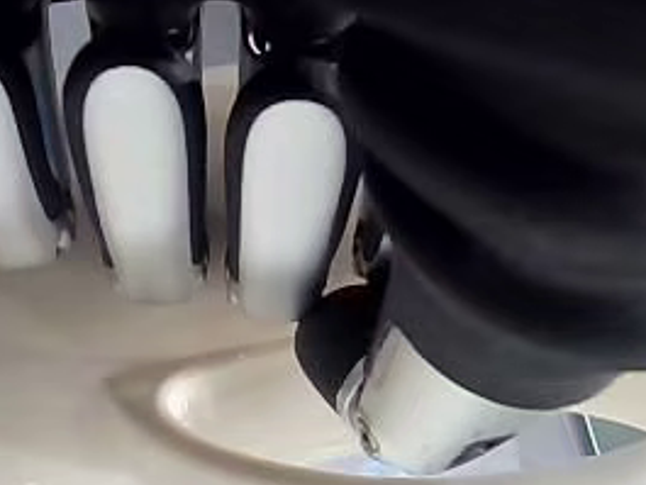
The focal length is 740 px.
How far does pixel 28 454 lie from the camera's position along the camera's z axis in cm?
12.9

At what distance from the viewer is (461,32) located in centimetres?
6.3

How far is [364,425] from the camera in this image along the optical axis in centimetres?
10.2

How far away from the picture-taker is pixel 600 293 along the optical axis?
7.2cm

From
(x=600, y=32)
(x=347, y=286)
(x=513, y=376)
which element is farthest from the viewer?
(x=347, y=286)

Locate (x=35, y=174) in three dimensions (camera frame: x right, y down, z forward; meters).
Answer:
(-0.040, -0.009, 0.099)

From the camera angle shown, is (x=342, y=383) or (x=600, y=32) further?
(x=342, y=383)

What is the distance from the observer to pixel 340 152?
89mm

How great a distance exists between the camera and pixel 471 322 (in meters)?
0.076

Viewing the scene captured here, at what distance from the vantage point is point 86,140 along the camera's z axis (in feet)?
0.306

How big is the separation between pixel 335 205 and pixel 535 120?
0.033 meters

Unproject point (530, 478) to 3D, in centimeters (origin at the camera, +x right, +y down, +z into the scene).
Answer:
(2.9, 3.4, 10.8)

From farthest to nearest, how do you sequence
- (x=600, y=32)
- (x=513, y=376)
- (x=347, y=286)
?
(x=347, y=286)
(x=513, y=376)
(x=600, y=32)

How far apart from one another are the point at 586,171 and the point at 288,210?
38mm

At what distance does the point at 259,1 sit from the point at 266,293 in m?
0.044

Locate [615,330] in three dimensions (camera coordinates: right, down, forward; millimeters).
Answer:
(28, 9, 74)

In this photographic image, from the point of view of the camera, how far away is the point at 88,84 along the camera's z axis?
87mm

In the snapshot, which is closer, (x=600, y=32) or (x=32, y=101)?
(x=600, y=32)

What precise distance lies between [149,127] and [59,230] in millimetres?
30

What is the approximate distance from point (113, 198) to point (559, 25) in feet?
0.205

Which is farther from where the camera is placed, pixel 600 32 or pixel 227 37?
pixel 227 37

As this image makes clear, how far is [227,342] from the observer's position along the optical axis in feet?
0.419
